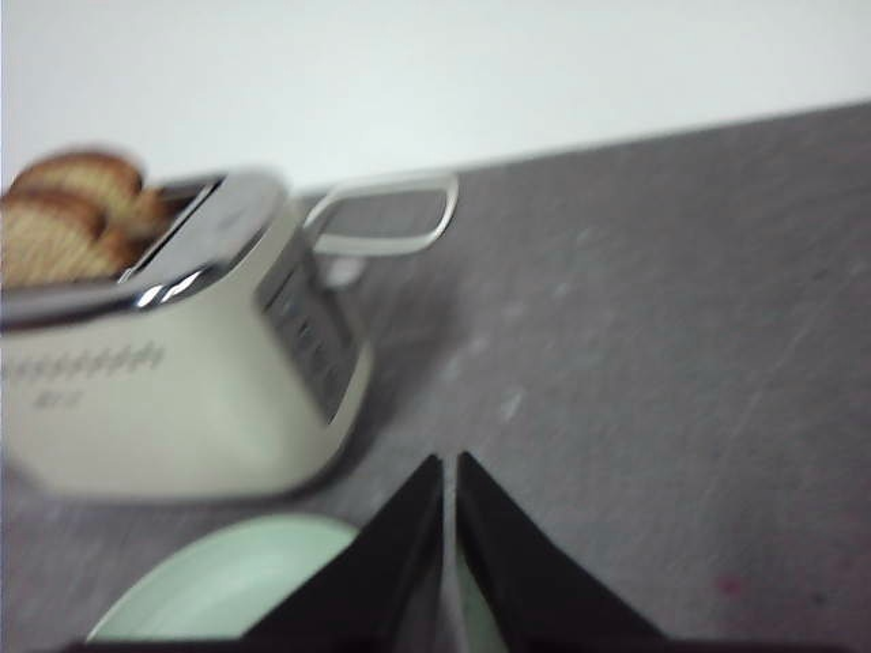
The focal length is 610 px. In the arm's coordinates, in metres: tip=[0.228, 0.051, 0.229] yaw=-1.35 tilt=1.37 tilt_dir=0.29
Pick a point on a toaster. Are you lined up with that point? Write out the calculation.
Toaster: at (165, 369)
Going straight down, the gripper lands: below the image
Gap right in the image ≈ -0.174 m
Gap up in the image ≈ 0.169 m
Image right, in the arm's axes = (cos(yaw), sin(yaw)) = (cos(-1.35), sin(-1.35)) = (0.219, -0.976)
Image up, in the arm's axes = (-sin(yaw), cos(yaw)) = (0.976, 0.219)
Move = gap right × image right + gap up × image up = -0.174 × (0.219, -0.976) + 0.169 × (0.976, 0.219) = (0.127, 0.207) m
Target = tip + move = (0.228, 0.051) + (0.127, 0.207) = (0.355, 0.258) m
Distance to move = √(0.127² + 0.207²) = 0.243 m
Lined up (within 0.02 m)? 0.243 ≥ 0.02, so no
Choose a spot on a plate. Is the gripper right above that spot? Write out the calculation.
Plate: at (225, 587)
Going straight down, the gripper lands: below the image
Gap right in the image ≈ -0.196 m
Gap up in the image ≈ 0.129 m
Image right, in the arm's axes = (cos(yaw), sin(yaw)) = (cos(-1.35), sin(-1.35)) = (0.219, -0.976)
Image up, in the arm's axes = (-sin(yaw), cos(yaw)) = (0.976, 0.219)
Move = gap right × image right + gap up × image up = -0.196 × (0.219, -0.976) + 0.129 × (0.976, 0.219) = (0.083, 0.220) m
Target = tip + move = (0.228, 0.051) + (0.083, 0.220) = (0.311, 0.271) m
Distance to move = √(0.083² + 0.220²) = 0.235 m
Lined up (within 0.02 m)? 0.235 ≥ 0.02, so no
